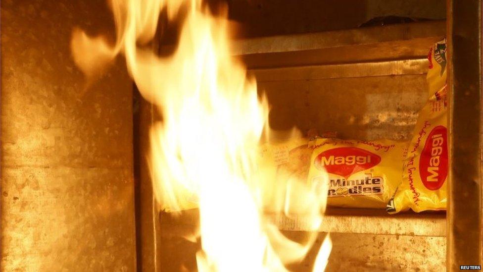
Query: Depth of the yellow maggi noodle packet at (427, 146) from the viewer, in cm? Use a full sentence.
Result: From where the picture was taken, the yellow maggi noodle packet at (427, 146) is about 93.8 cm away.
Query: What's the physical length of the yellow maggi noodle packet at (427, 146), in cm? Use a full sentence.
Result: The true length of the yellow maggi noodle packet at (427, 146), not its pixel size, is 24.0 cm.
